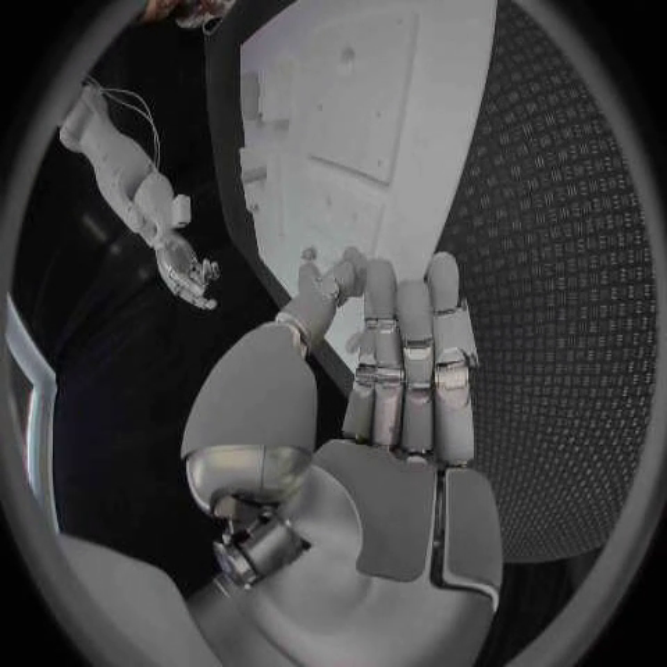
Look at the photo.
How much distance separates the camera from the spot at pixel (425, 235)? In cm, please. Leave out the unit. 13.2
Tell me the distance between the spot at pixel (416, 193) and the board located at (445, 139). In cm, please. Leave out the unit. 4.0
How far does the board located at (445, 139) lie from the point of view of this shot? In cm, please. Leave out the unit. 8.9
